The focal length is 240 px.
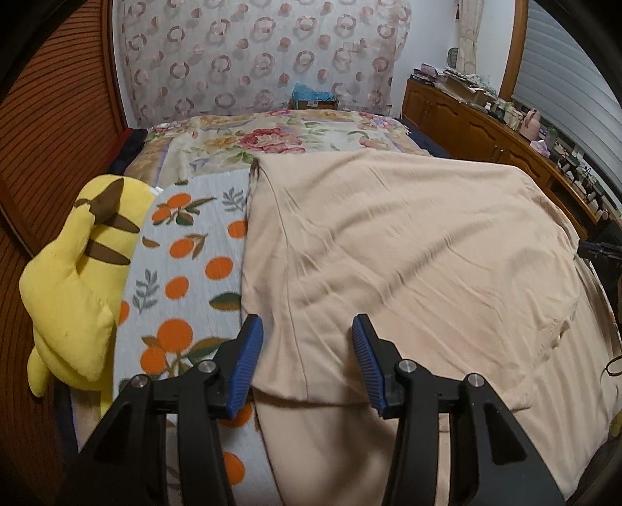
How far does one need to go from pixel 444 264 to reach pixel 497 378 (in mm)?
102

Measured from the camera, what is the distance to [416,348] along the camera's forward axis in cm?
12.7

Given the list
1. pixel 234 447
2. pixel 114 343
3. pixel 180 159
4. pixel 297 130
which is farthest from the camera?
pixel 297 130

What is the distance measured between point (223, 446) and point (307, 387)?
5.9 cm

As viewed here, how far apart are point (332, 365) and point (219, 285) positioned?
9.0cm

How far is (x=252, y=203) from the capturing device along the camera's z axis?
180 millimetres

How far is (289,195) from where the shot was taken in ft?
0.610

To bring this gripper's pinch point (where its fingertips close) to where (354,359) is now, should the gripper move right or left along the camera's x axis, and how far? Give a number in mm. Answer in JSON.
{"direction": "right", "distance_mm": 26}

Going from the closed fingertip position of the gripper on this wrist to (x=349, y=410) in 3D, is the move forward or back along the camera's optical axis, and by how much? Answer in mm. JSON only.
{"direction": "back", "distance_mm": 24}

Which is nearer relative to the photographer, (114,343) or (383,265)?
(383,265)

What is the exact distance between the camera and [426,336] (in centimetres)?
13.3

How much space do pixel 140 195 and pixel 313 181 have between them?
337 mm

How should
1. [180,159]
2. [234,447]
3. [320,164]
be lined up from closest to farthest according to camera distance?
[234,447] < [320,164] < [180,159]

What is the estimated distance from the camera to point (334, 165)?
215 mm

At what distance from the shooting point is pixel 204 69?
48.13 inches

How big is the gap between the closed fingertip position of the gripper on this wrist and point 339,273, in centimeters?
4.3

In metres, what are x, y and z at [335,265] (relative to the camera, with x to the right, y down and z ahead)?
(0.018, 0.004, 0.162)

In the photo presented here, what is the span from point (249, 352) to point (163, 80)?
2.048 m

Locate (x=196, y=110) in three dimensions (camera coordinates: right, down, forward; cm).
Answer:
(-88.6, -116.5, 146.1)

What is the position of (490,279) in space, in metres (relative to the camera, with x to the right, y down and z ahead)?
(0.161, 0.018, 0.166)

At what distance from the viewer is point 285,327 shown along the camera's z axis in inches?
5.22

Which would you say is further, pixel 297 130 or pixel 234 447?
pixel 297 130

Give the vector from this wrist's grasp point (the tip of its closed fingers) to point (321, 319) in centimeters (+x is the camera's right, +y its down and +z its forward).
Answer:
(0.8, 0.1, 0.7)

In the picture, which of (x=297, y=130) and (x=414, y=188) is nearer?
(x=414, y=188)

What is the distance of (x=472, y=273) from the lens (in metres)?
0.168

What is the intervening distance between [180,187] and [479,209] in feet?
1.105

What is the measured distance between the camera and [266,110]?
5.399ft
